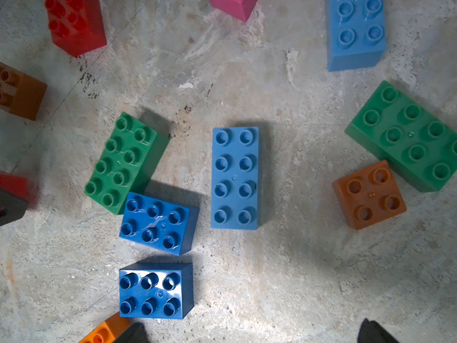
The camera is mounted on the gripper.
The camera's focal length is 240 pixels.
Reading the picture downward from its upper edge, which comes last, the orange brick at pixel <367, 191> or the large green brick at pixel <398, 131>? the orange brick
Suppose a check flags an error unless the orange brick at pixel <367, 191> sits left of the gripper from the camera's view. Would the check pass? no
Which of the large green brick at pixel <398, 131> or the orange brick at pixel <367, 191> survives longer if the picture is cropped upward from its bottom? the large green brick
